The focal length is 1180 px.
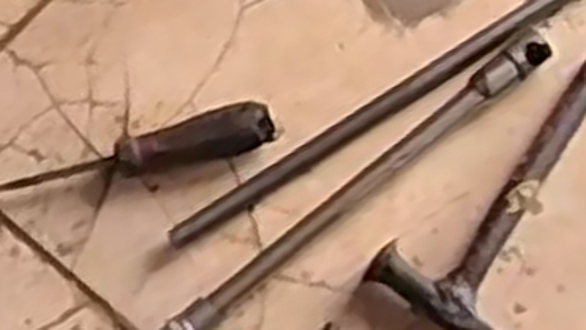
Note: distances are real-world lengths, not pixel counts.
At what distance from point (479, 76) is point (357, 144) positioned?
8.4 cm

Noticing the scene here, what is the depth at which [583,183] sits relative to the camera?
0.711 metres

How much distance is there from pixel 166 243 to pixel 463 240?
0.173 metres

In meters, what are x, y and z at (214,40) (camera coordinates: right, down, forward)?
(-0.049, -0.077, 0.729)

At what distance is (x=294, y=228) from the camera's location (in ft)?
2.289

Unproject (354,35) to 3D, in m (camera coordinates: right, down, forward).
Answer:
(0.039, -0.081, 0.738)

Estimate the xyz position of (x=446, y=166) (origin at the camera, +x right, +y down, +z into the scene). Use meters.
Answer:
(0.091, 0.001, 0.703)

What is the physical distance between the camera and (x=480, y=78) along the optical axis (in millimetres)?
710

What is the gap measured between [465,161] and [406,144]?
3.6cm

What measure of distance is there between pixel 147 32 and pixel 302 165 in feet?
0.418

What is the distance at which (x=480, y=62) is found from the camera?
0.723 metres

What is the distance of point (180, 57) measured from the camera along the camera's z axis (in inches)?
28.55

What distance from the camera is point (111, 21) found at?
2.411 feet

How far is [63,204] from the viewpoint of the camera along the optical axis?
70.5 centimetres

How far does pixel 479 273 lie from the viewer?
0.672m

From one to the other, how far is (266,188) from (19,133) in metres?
0.153

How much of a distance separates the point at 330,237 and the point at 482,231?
0.289ft

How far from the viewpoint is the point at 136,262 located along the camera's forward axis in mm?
692
